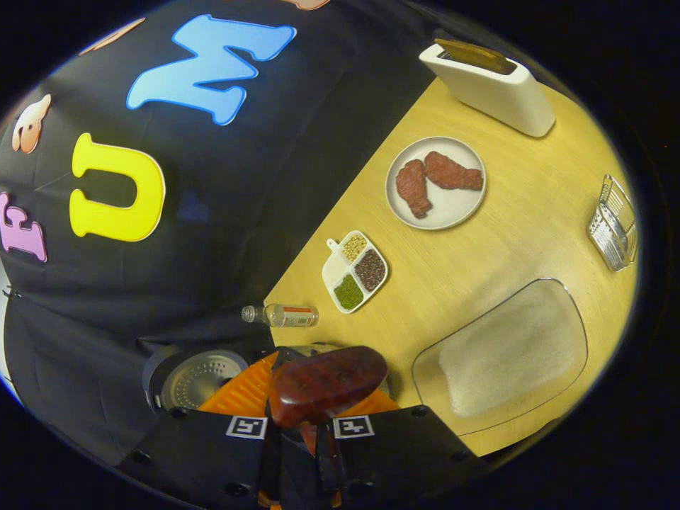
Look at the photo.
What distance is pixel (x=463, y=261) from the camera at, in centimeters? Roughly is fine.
32 cm

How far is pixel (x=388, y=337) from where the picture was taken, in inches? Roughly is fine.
15 in

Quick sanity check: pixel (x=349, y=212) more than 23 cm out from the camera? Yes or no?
yes

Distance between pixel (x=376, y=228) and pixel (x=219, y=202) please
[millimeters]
395 mm

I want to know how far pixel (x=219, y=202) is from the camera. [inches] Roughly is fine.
20 in

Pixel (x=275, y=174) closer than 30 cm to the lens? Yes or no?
no

